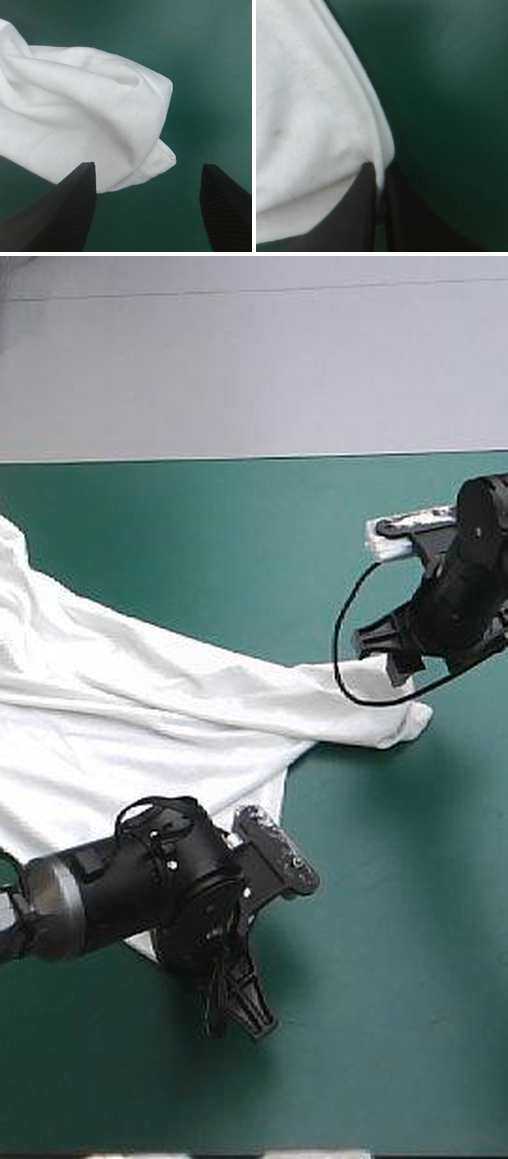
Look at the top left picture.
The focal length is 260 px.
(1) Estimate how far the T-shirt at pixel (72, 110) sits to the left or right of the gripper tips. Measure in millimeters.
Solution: 47 to the left
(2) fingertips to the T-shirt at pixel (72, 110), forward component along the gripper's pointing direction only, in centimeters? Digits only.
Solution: 4.9
